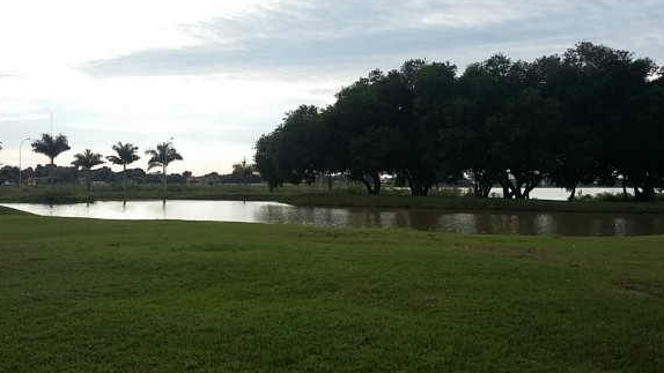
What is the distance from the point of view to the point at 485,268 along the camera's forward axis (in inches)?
416

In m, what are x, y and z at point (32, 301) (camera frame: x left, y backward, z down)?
(4.21, -8.61, 1.63)

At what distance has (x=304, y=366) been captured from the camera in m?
6.47

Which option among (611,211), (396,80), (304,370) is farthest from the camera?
(396,80)

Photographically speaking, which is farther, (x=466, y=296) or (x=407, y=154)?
(x=407, y=154)

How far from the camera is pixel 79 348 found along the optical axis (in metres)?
6.90

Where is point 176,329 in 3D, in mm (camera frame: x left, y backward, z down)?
(1876, -7378, 1730)

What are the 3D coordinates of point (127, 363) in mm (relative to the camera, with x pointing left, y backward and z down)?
(2179, -6533, 1889)

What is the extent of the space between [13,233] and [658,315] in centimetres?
1707

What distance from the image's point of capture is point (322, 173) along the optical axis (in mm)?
74371

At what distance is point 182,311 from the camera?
8.08 meters

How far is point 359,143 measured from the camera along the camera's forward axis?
194 ft

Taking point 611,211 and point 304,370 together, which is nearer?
point 304,370

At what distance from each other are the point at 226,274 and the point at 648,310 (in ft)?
20.8

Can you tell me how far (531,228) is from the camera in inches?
1169

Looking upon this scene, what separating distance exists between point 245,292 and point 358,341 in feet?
8.39

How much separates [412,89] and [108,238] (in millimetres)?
50661

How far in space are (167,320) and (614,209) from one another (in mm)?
42073

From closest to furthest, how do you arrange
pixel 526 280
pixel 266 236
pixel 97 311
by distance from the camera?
pixel 97 311
pixel 526 280
pixel 266 236

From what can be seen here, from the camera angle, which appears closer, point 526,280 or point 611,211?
point 526,280

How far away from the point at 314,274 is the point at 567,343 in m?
4.20

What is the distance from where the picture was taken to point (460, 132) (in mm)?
51460

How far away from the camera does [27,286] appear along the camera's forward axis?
9545mm
